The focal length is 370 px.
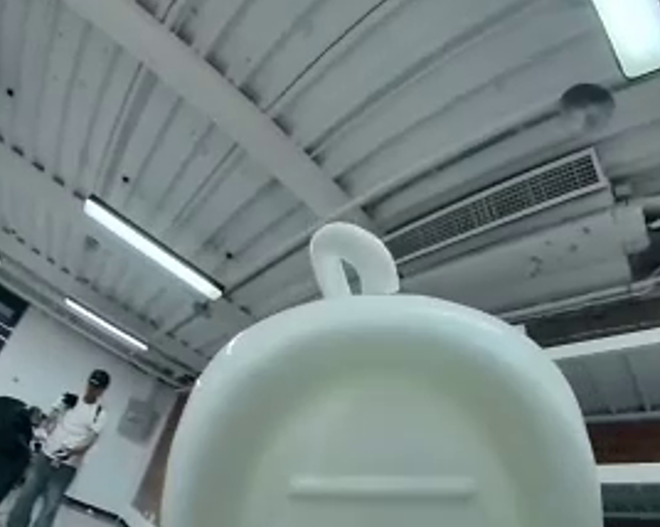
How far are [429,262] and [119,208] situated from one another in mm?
2538

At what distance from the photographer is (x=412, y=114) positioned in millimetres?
1735

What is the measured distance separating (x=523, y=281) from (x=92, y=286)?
4.79 m

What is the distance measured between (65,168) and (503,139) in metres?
3.14

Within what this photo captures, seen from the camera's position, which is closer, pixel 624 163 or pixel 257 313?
pixel 624 163

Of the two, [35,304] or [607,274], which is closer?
[607,274]

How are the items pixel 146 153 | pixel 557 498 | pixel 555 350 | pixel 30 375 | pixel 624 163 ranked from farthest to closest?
pixel 30 375 → pixel 146 153 → pixel 624 163 → pixel 555 350 → pixel 557 498

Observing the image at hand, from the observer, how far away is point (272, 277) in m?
3.04

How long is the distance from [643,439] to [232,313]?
3355 mm

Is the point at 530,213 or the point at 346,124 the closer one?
the point at 530,213

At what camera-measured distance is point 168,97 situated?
2.07 m

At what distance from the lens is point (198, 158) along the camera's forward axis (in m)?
2.36

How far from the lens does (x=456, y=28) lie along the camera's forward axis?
54.96 inches

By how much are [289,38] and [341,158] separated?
656 mm

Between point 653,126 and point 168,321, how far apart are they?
4.54 m

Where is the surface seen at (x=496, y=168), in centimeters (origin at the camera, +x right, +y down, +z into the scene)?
(80.3, -49.9, 177.5)

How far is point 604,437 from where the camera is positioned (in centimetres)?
121.9

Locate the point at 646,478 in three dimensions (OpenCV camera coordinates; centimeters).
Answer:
(78.3, 48.4, 61.4)

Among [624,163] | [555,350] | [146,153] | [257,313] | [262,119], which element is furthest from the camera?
[257,313]

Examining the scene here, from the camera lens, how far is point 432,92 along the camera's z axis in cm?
162.8

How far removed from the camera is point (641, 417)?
1.12 m

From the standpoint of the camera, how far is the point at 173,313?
4.15 meters

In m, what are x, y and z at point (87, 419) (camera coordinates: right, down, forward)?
(-1.982, 1.133, 2.543)
